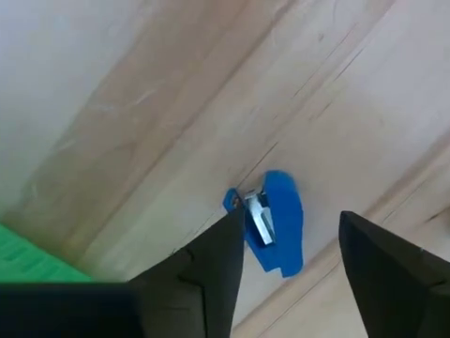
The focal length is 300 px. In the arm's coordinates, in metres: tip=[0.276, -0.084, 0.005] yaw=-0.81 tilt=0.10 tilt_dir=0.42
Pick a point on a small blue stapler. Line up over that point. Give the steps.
Small blue stapler: pixel (273, 223)
Spot straight below the gripper: (291, 219)
Offset right in the image ≈ -0.006 m
Offset up in the image ≈ -0.002 m
Image right, in the arm's axes = (cos(yaw), sin(yaw)) = (cos(-0.81), sin(-0.81)) = (0.689, -0.724)
Image up, in the arm's axes = (-sin(yaw), cos(yaw)) = (0.724, 0.689)
Move = offset right × image right + offset up × image up = -0.006 × (0.689, -0.724) + (-0.002) × (0.724, 0.689) = (-0.006, 0.003) m
Goal = tip + move = (0.276, -0.084) + (-0.006, 0.003) = (0.270, -0.081) m
Length of the move = √((-0.006)² + 0.003²) = 0.007 m
Already lined up (within 0.02 m)? 0.007 < 0.02, so yes
